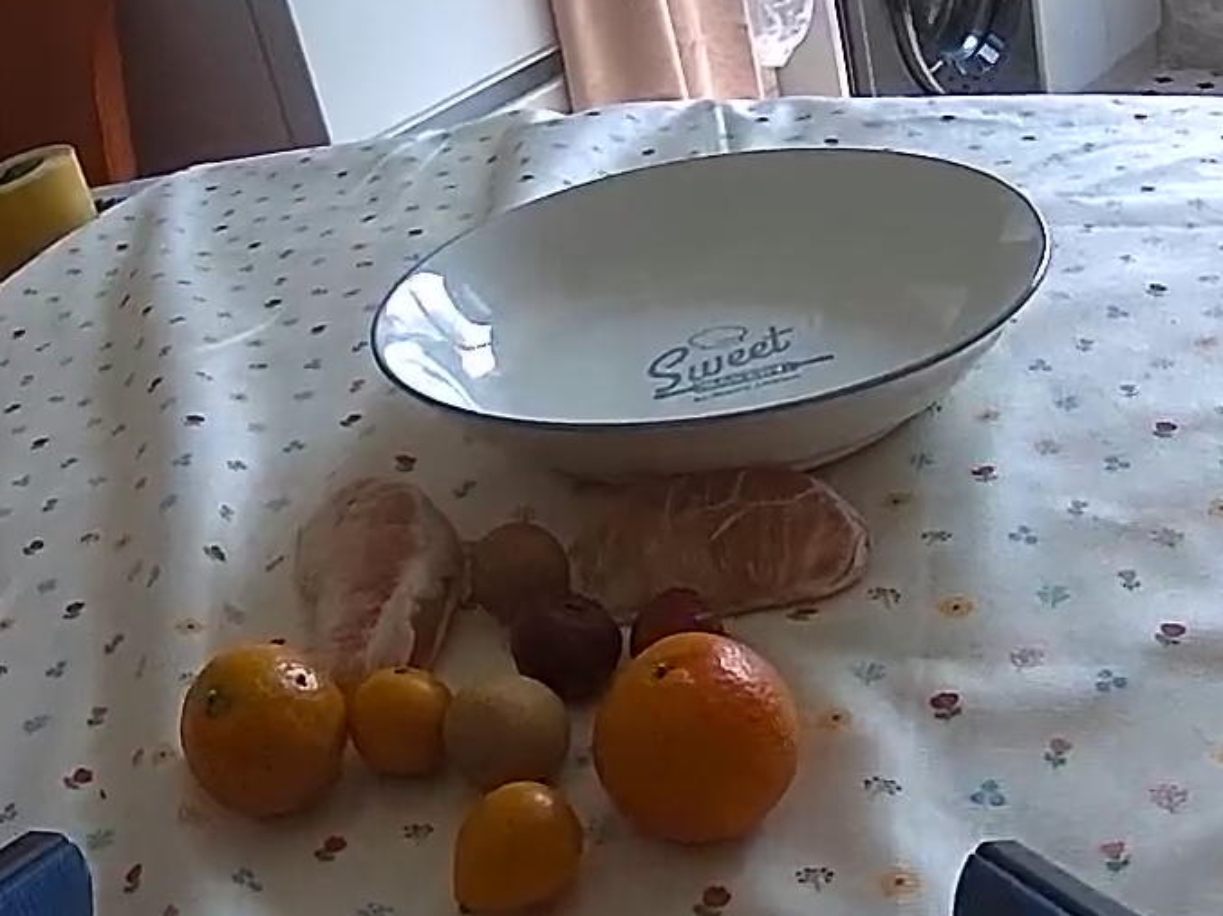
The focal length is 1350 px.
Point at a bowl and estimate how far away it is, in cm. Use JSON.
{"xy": [723, 311], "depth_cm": 44.4}
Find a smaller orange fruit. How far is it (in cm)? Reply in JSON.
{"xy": [261, 729], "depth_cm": 29.2}
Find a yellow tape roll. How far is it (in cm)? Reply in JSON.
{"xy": [20, 206], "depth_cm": 68.1}
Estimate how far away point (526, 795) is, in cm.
26.5
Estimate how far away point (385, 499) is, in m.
0.370
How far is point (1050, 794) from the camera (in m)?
0.257
